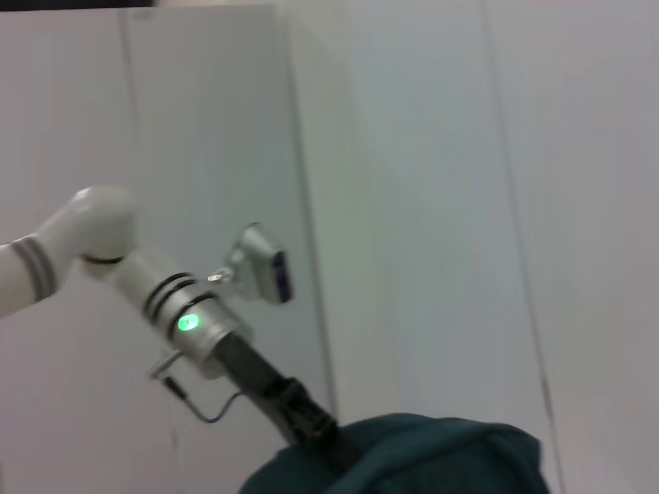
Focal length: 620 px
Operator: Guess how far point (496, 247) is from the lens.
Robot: 0.71 meters.
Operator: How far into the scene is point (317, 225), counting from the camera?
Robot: 1.21 meters.
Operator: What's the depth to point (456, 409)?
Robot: 0.84 meters.
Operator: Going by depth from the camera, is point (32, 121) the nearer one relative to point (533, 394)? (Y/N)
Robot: N.
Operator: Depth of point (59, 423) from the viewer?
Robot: 1.38 meters.
